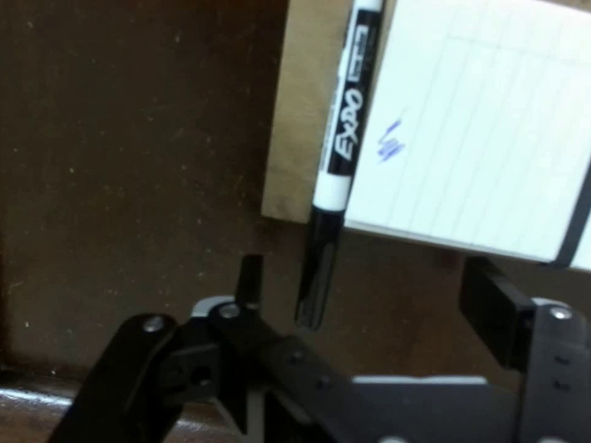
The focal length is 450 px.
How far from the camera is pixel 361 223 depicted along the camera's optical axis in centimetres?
15.1

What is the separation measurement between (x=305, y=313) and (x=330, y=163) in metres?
0.06

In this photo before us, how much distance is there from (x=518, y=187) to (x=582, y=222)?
2.4 centimetres

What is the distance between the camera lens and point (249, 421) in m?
0.10

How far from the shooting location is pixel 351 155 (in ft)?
0.47

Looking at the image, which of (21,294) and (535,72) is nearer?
(535,72)

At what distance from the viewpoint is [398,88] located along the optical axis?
0.13m

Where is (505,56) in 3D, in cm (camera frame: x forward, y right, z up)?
(12.9, 5.9, 4.6)

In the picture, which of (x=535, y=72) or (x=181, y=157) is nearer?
(x=535, y=72)

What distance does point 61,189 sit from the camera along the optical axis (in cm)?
17.5

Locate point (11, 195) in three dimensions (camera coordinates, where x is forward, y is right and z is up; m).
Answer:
(0.177, -0.114, 0.010)

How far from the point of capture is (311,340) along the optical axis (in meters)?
0.20

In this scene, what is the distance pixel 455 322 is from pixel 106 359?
0.14 meters

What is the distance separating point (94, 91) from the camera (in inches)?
6.26

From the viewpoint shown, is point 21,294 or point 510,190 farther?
point 21,294

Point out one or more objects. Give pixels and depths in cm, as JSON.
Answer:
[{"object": "notepad", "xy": [471, 142], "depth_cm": 13.8}, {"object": "black marker", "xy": [347, 123], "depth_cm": 13.8}]

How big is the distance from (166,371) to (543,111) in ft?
0.41

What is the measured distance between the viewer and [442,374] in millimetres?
200
